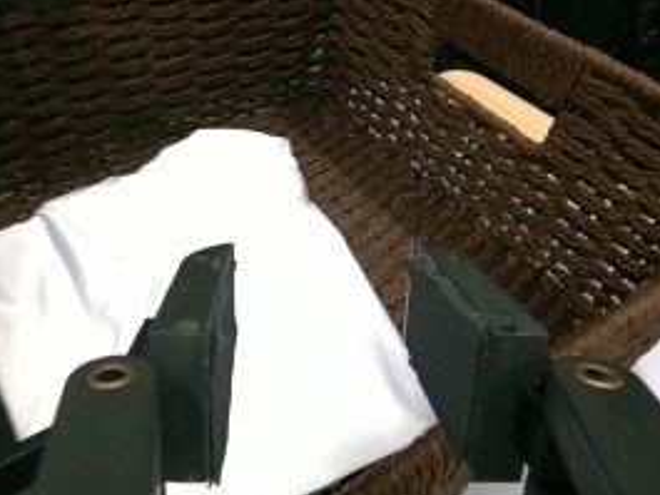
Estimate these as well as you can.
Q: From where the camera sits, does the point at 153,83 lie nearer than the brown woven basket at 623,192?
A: No.
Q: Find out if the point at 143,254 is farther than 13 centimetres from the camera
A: Yes.
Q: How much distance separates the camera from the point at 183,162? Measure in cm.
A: Around 28.8 centimetres.
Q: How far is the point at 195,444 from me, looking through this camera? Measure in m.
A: Around 0.071 metres.
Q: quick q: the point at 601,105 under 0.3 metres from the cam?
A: Yes.
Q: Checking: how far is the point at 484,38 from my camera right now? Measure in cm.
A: Around 26.7 centimetres.
